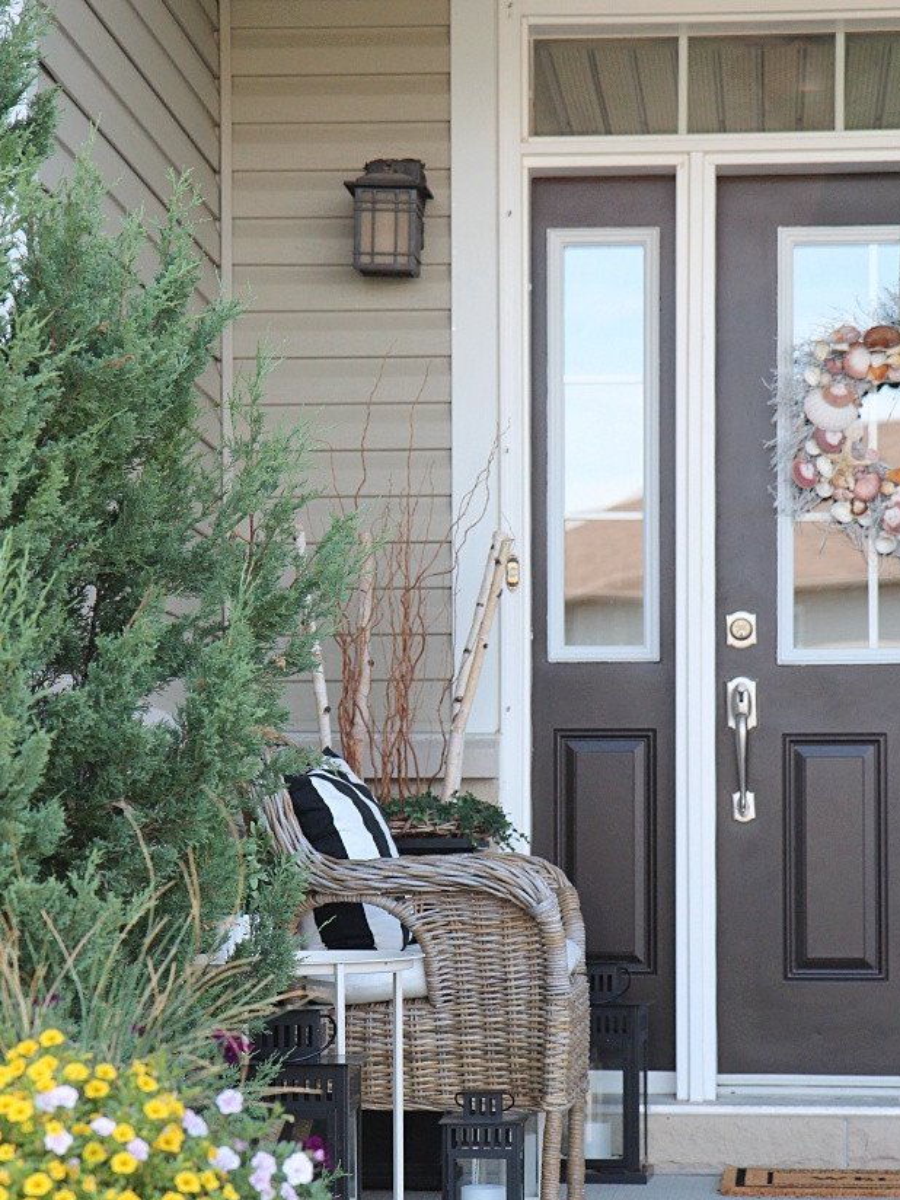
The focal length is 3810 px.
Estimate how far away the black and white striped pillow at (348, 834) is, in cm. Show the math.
Edges: (328, 747), (363, 950)
Real size ≈ 38.1 cm
Apparent size = √((363 − 328)² + (950 − 747)²) = 206 px
Distance from the camera = focal length × real size / apparent size = 3810 × 38.1 / 206 = 704.7 cm
